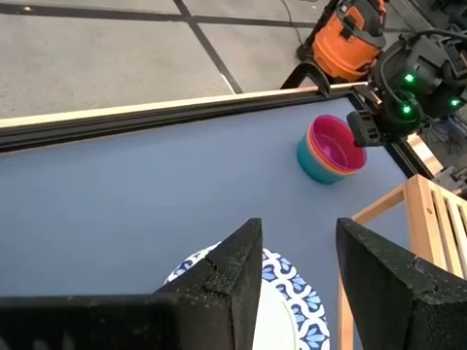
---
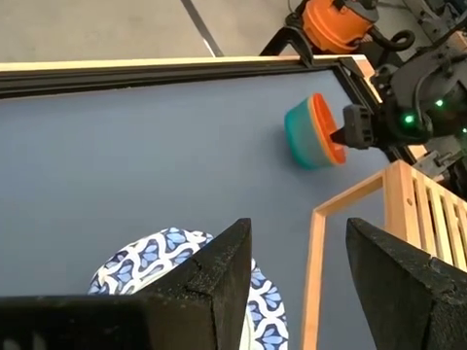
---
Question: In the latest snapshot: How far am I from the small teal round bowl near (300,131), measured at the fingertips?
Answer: About 394 millimetres.

